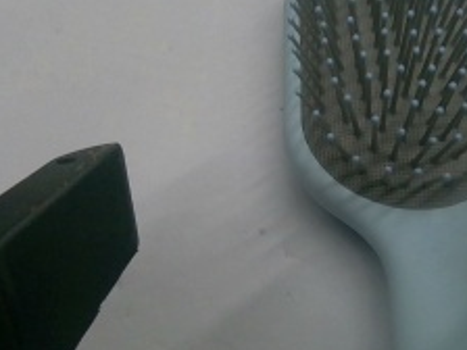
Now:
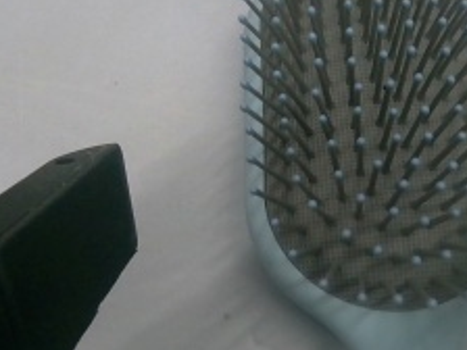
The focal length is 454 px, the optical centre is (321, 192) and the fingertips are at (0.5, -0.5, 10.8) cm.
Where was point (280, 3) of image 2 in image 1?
out of view
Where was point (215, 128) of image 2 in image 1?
[257, 83]
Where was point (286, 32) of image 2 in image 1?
out of view
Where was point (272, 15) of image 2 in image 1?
out of view
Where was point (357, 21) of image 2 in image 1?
out of view
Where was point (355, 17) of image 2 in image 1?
out of view
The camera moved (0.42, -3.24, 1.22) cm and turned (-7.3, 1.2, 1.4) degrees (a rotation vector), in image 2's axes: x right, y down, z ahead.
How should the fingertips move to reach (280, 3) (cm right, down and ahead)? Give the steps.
Match in image 1: out of view, so can't triangulate
Depth by eye ≈ 10.0 cm
Right of the camera = (x − centre x) × depth / focal length = (280 − 321) × 10.0 / 454 = -0.9 cm
Down from the camera = (y − centre y) × depth / focal length = (3 − 192) × 10.0 / 454 = -4.2 cm
Offset = (right, down, depth) − fingertips = (-0.9, -4.2, 10.0) − (0.5, -0.5, 10.8) = (-1.4, -3.7, -0.8) cm
Between the fingers? no
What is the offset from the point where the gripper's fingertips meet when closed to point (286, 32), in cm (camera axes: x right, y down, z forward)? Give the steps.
Match in image 1: out of view, so can't triangulate
Depth by eye ≈ 10.1 cm
Right of the camera = (x − centre x) × depth / focal length = (286 − 321) × 10.1 / 454 = -0.8 cm
Down from the camera = (y − centre y) × depth / focal length = (32 − 192) × 10.1 / 454 = -3.6 cm
Offset = (right, down, depth) − fingertips = (-0.8, -3.6, 10.1) − (0.5, -0.5, 10.8) = (-1.3, -3.1, -0.7) cm
Between the fingers? no
